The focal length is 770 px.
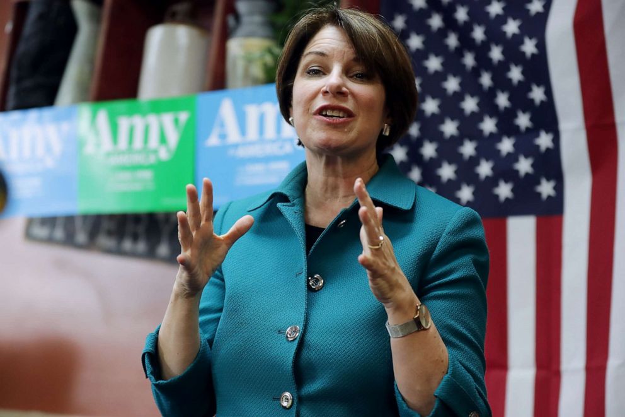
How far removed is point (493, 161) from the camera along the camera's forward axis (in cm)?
238

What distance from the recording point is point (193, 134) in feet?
9.09

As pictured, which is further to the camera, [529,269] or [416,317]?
[529,269]

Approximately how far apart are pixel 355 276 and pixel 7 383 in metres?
2.39

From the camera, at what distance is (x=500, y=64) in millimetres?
2395

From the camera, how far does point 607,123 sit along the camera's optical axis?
224 centimetres

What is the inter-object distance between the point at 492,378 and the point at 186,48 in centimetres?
169

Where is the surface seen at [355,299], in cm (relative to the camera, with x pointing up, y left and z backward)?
(-16, -8, -136)

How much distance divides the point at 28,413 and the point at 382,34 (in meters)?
2.43

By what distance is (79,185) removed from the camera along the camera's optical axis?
3002mm

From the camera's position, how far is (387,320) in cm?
132

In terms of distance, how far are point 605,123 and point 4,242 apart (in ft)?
8.32

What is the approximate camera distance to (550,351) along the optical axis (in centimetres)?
223

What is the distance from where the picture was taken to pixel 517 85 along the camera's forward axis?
7.79 feet

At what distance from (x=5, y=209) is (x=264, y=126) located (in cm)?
124

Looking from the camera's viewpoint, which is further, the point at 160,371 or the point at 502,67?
the point at 502,67

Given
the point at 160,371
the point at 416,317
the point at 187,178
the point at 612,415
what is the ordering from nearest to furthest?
the point at 416,317 → the point at 160,371 → the point at 612,415 → the point at 187,178

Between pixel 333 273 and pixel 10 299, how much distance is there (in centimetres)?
236

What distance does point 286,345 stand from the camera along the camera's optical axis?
1349 millimetres

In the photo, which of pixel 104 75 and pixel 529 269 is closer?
pixel 529 269

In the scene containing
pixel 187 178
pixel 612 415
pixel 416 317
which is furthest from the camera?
pixel 187 178

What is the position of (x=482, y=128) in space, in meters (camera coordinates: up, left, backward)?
(0.25, -0.53, -2.41)

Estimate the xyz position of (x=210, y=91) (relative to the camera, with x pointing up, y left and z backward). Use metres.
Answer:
(0.43, 0.38, -2.84)
